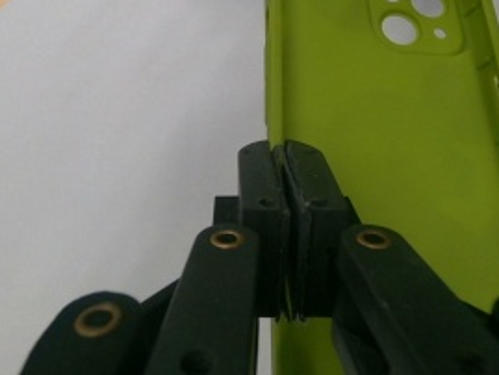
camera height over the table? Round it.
20 centimeters
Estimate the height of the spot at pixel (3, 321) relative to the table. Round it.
0 centimeters
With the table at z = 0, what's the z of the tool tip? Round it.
10 centimeters
